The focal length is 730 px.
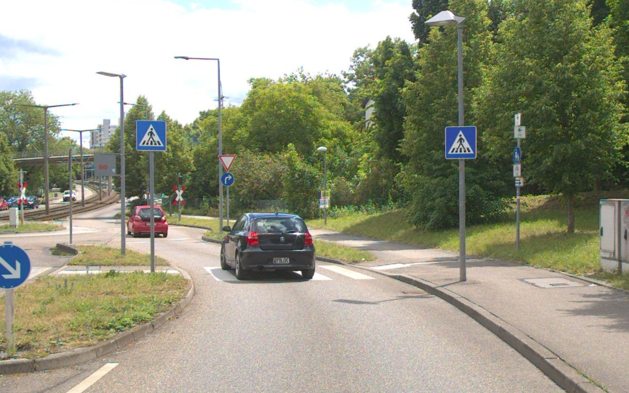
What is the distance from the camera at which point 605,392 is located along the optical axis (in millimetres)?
5634

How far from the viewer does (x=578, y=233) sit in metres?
19.7

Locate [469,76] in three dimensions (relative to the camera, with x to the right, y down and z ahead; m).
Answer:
(5.67, -4.18, 26.63)

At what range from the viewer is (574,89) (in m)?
19.3

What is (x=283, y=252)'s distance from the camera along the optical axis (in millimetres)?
15265

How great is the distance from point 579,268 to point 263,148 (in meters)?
47.7

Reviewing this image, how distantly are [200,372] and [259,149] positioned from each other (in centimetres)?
5249

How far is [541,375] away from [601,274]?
7285 millimetres

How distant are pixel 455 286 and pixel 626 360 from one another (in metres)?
7.06

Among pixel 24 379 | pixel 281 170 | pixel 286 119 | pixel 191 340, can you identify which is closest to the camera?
pixel 24 379

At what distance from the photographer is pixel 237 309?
11217 mm

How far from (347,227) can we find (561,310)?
24.7 metres

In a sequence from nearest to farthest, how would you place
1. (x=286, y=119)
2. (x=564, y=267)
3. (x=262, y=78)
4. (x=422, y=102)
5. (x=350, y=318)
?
1. (x=350, y=318)
2. (x=564, y=267)
3. (x=422, y=102)
4. (x=286, y=119)
5. (x=262, y=78)

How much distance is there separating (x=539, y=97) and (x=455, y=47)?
604 cm

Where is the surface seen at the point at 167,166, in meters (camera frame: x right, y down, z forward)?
(-10.69, -2.09, 54.23)

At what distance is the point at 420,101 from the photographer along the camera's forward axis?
89.7 feet

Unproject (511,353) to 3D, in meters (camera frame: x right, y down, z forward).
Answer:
(2.14, 1.62, 7.84)

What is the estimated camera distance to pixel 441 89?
26.6 metres

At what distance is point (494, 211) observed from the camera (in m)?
26.5

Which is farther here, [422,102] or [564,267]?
[422,102]

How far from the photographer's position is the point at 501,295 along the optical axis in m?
11.8

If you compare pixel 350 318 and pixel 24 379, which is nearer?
pixel 24 379

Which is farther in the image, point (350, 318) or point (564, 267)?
point (564, 267)
